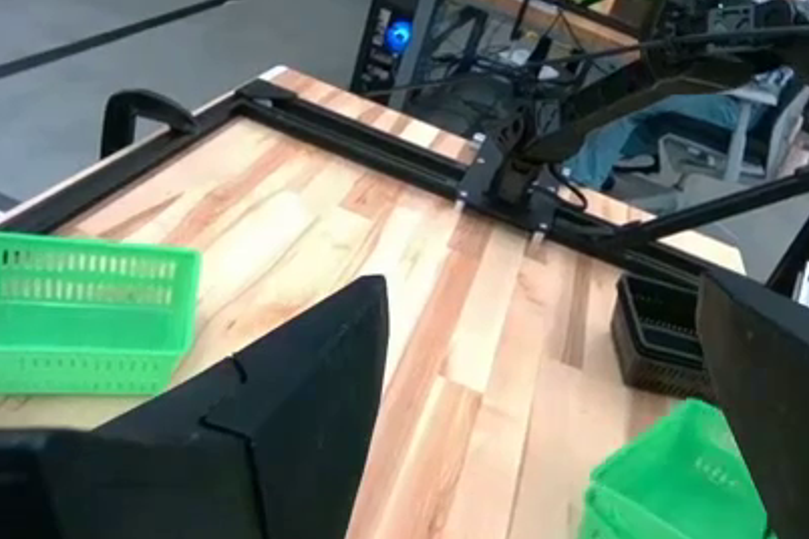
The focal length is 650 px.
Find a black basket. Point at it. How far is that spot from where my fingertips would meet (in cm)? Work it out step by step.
Where the fingertips would meet: at (544, 303), depth ≈ 11.0 cm
Black basket: at (659, 373), depth ≈ 63.7 cm
Forward = object depth − fingertip depth = 63.7 − 11.0 = 52.7 cm
Right of the fingertips ≈ 16.2 cm
Down from the fingertips ≈ 16.1 cm
Straight-line distance = √(forward² + right² + down²) = √(52.7² + 16.2² + 16.1²) = 57.4 cm
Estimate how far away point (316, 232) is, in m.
0.69
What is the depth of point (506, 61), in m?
3.48
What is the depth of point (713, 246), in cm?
98.7
